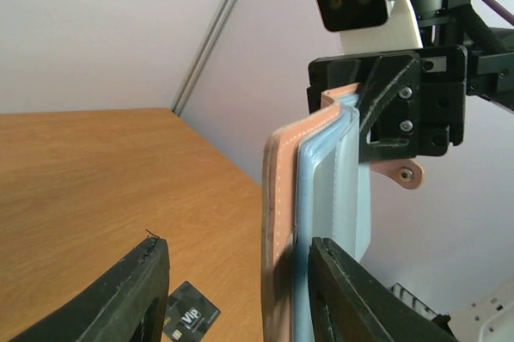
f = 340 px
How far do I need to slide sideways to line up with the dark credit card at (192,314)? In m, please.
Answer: left 0.063
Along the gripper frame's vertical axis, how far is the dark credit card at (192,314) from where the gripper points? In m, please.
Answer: down 0.334
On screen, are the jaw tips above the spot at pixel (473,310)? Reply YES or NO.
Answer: YES
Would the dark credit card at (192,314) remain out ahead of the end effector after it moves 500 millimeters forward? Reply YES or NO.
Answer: NO
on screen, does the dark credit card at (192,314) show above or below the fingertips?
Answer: below
